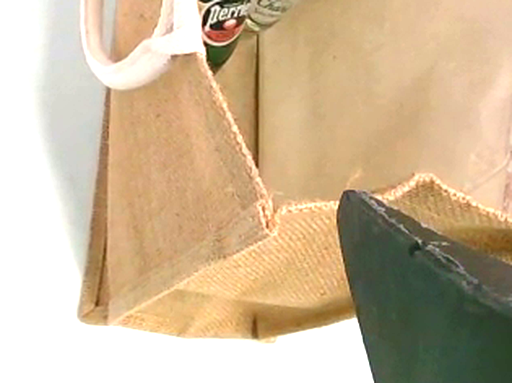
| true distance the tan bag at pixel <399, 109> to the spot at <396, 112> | 0.4 centimeters |
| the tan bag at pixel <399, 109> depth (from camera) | 43.7 centimeters |
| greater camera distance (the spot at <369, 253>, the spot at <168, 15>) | the spot at <168, 15> |
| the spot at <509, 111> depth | 34.9 centimeters |
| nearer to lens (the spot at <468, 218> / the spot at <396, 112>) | the spot at <468, 218> |
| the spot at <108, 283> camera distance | 43.0 centimeters |
